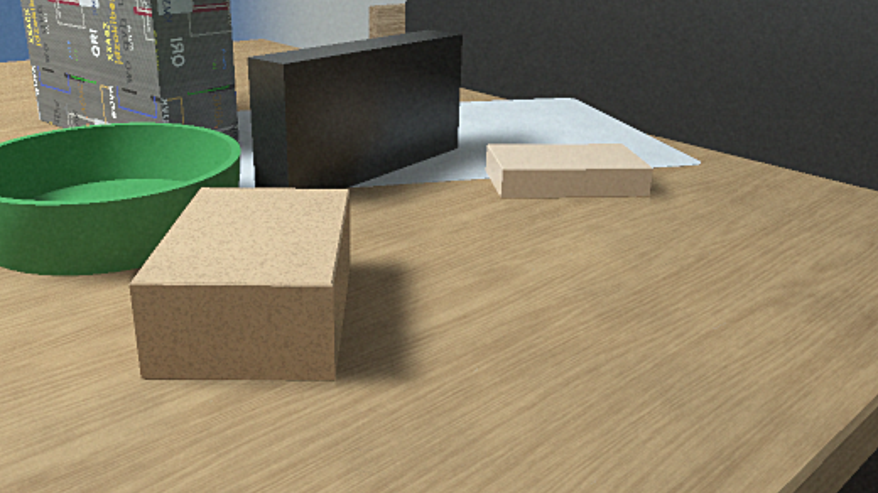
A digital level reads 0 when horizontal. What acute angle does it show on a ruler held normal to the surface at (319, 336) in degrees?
around 0 degrees
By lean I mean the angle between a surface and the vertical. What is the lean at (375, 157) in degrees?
around 0 degrees
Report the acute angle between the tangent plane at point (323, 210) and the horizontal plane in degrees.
around 0 degrees
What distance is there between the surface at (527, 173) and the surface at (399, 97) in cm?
around 9.9cm
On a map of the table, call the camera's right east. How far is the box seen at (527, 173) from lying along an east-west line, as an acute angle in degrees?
around 7 degrees
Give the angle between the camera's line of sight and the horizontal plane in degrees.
around 24 degrees
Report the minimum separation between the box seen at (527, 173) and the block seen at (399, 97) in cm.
around 4.6cm
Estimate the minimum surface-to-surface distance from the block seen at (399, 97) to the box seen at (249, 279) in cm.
around 7.2cm
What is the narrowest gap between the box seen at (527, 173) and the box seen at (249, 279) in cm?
around 12.5cm
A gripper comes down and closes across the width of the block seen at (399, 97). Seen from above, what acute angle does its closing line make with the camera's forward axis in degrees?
around 52 degrees
